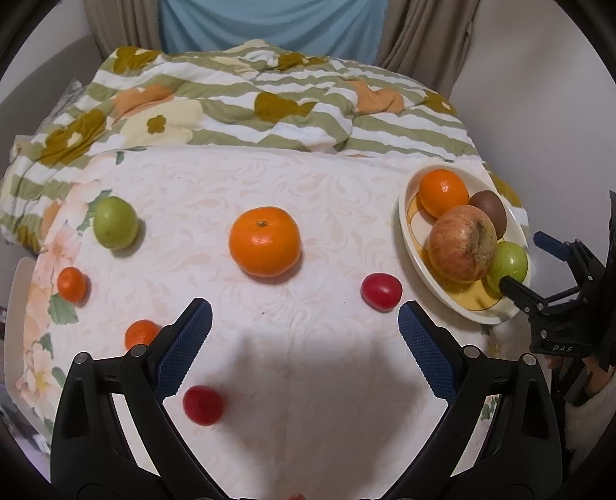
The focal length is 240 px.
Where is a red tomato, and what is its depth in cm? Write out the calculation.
Pixel: (381, 291)
Opposite edges: (372, 308), (389, 274)
Size in the image = √((389 − 372)² + (308 − 274)²) = 38 px
Actual size ≈ 3.1 cm
Depth = focal length × actual size ÷ size in the image = 240 × 3.1 ÷ 38 = 19.6 cm
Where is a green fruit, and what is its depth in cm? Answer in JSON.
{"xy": [116, 222], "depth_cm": 16.4}
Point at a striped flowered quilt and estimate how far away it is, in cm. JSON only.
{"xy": [270, 104], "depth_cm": 57.9}
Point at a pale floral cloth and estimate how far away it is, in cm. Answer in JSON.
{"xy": [289, 365], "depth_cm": 16.4}
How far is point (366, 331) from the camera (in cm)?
18.3
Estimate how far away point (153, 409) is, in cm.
4.0
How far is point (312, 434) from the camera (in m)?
0.135
